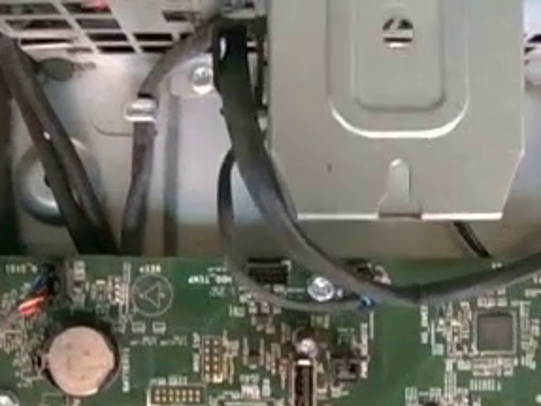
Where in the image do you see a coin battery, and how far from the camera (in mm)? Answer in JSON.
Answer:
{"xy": [81, 359], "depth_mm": 215}

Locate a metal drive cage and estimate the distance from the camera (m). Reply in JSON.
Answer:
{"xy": [398, 2], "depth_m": 0.145}

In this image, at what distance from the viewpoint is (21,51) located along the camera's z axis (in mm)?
225

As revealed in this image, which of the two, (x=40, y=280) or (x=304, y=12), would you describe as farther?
(x=40, y=280)

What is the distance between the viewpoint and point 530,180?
9.45 inches

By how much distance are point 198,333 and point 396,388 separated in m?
0.061

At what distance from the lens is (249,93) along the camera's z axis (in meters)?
0.159

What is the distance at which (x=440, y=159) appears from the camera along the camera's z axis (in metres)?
0.143

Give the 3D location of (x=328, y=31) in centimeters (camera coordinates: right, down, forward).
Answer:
(1.1, -3.3, 14.4)

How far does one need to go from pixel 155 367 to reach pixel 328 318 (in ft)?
0.176

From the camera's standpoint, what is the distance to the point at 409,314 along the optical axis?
0.224 meters

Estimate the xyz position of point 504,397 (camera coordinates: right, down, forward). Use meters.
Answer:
(0.069, 0.058, 0.223)

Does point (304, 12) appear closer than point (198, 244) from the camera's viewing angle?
Yes

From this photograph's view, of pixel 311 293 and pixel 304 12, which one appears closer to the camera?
pixel 304 12

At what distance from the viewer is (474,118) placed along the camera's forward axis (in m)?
0.144

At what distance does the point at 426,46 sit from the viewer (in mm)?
144

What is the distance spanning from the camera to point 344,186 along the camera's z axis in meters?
0.143

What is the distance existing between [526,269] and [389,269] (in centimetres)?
3.9

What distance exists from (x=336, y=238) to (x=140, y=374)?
72mm
